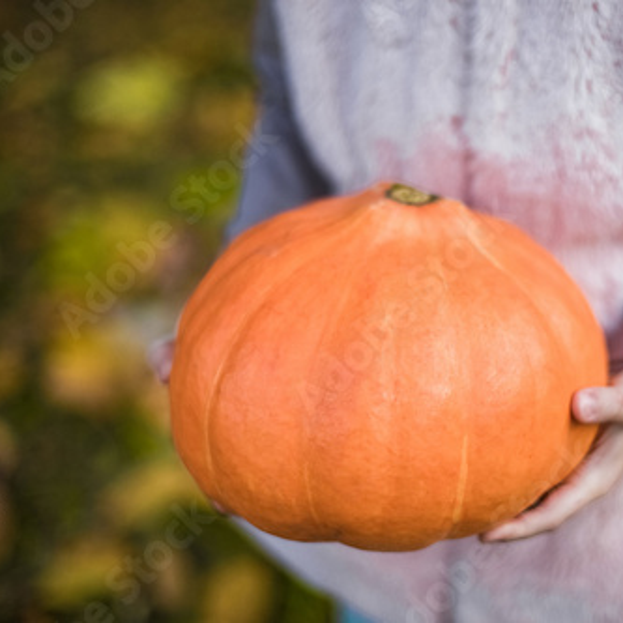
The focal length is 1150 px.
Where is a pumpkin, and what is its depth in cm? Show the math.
Location: (384, 371)
Opposite edges: (171, 393), (605, 352)
Span in pixels = √((605 - 171)² + (393 - 352)²) = 436 px
Real span ≈ 22.5 cm
Depth = focal length · real span / span in pixels = 1150 · 22.5 / 436 = 59.3 cm
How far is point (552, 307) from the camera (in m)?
0.614
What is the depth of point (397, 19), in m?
0.679
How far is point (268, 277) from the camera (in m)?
0.605
